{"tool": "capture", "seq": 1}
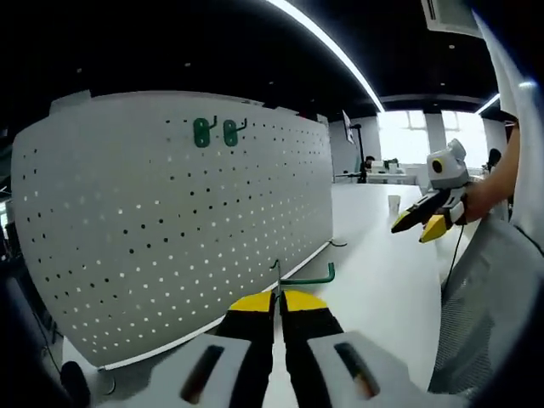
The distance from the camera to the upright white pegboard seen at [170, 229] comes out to 20.7 cm.
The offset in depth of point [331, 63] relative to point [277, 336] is 207.3 cm.
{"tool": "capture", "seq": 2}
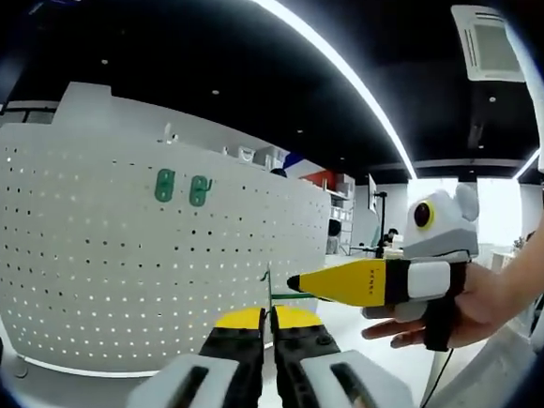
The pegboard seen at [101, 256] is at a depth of 17.3 cm.
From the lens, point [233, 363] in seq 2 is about 4.9 cm away.
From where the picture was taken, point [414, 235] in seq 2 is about 15.0 cm away.
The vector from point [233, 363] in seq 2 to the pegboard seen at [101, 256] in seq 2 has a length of 23.6 cm.
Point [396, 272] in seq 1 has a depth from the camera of 33.2 cm.
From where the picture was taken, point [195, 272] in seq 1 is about 23.5 cm away.
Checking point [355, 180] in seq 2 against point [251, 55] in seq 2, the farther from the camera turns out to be point [355, 180] in seq 2.
